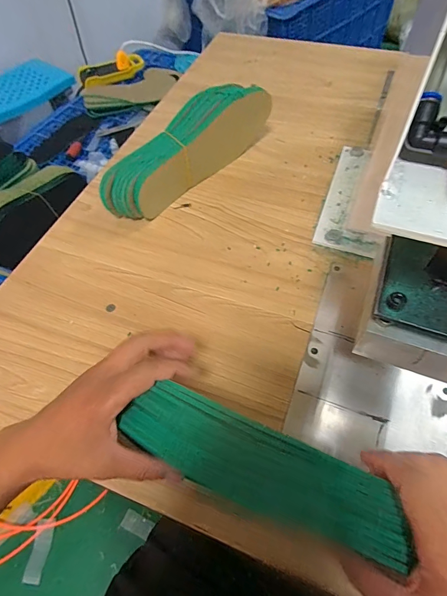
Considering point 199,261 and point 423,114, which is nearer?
point 423,114

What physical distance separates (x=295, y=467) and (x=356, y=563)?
66 mm

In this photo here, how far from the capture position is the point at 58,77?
4.061 ft

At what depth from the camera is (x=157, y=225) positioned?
47.4 cm

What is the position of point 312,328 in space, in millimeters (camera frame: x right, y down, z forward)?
(96, 33, 375)

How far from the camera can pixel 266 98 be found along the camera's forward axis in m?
0.504

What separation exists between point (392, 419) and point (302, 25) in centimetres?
166.2

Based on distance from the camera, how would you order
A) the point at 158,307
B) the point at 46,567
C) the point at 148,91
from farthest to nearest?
the point at 148,91 > the point at 46,567 > the point at 158,307

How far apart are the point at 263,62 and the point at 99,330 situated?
631 millimetres

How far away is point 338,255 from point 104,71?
1093 mm

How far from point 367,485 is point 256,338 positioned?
0.562 feet

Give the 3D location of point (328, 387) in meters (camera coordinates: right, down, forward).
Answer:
(0.103, 0.088, 0.340)

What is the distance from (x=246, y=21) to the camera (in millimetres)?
1444

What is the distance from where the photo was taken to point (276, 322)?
15.11 inches

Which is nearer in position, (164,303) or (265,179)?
(164,303)

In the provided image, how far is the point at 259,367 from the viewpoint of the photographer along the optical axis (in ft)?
1.167

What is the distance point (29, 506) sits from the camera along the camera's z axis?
1003mm

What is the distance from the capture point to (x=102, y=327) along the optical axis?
0.388 metres

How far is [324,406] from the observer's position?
33.0cm

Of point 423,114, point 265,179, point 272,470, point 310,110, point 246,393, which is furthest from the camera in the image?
point 310,110

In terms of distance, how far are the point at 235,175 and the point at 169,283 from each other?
0.701ft

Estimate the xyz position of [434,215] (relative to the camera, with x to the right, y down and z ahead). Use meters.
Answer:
(0.109, -0.043, 0.180)

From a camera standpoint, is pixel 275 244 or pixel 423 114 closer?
pixel 423 114
